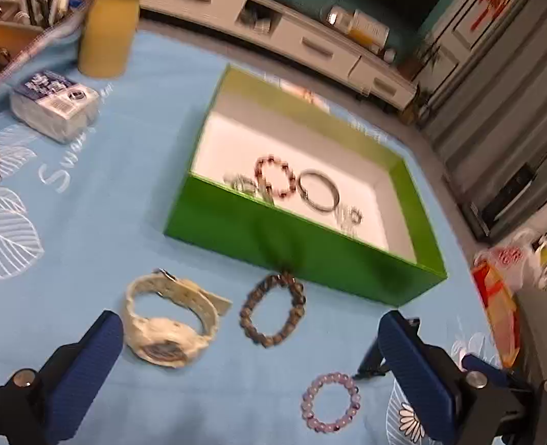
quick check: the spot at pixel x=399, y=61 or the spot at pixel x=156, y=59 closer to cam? spot at pixel x=156, y=59
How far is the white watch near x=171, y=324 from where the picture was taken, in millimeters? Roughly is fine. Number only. 169
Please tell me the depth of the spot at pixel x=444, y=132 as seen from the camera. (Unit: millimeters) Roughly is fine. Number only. 2487
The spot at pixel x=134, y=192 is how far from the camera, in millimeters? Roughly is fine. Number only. 258
